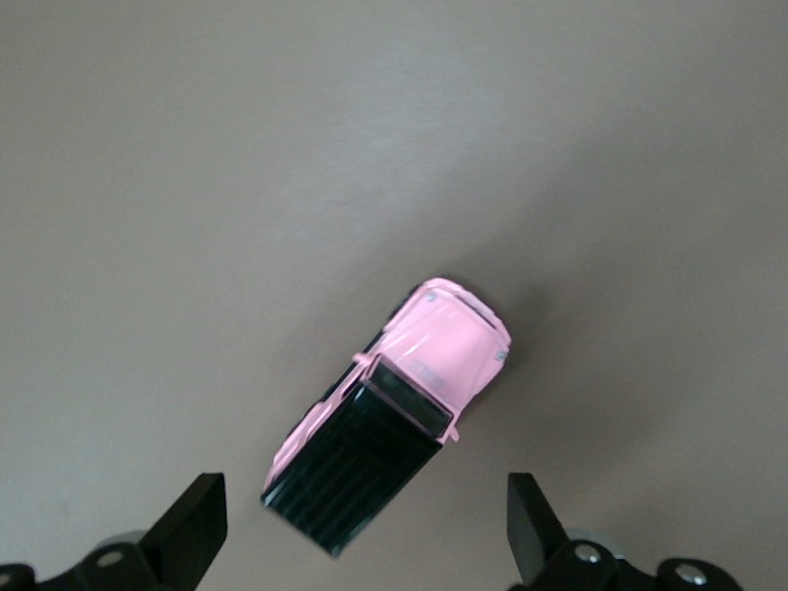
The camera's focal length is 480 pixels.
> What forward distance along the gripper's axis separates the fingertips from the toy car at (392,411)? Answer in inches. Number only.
0.7
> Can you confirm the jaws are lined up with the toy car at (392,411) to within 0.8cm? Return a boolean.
False
